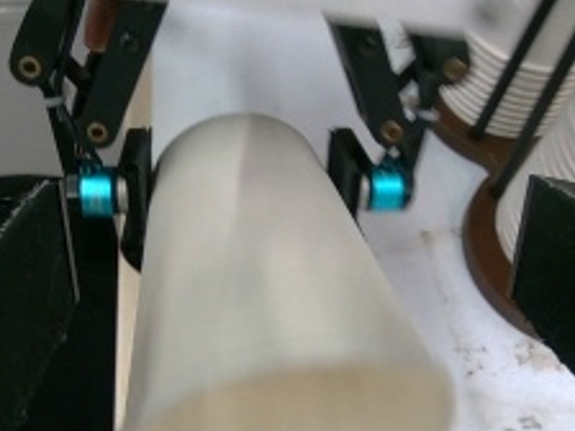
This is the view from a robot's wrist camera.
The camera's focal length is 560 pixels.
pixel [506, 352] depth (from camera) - 0.258 m
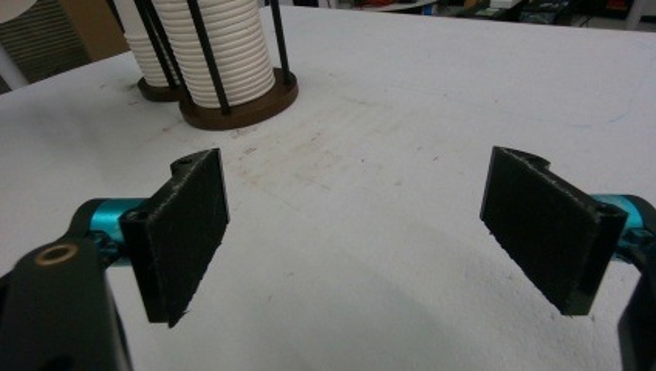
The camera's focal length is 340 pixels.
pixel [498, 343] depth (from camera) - 0.117 m
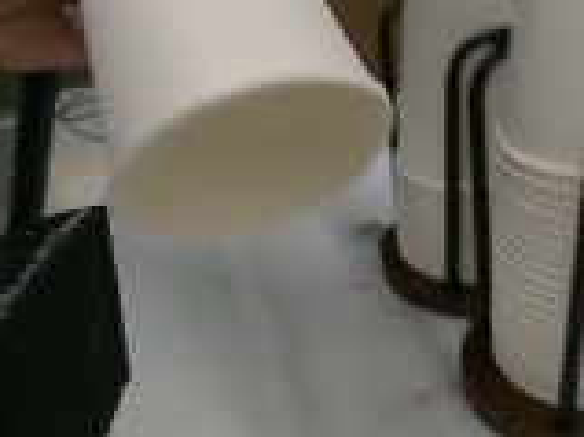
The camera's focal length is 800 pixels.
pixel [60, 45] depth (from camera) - 0.325 m
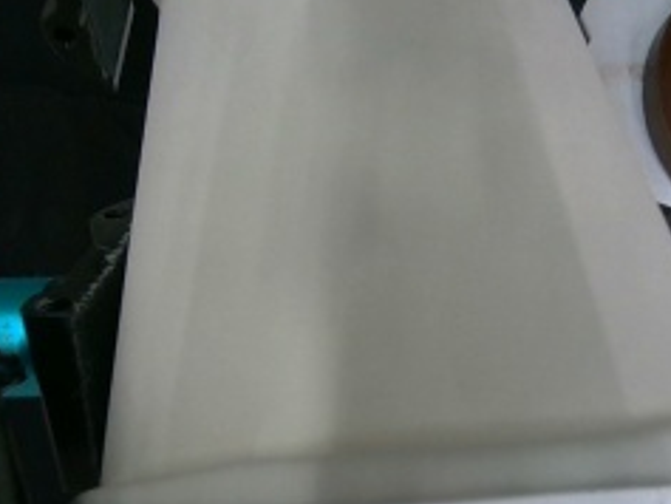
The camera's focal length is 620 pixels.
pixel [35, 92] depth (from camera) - 0.357 m
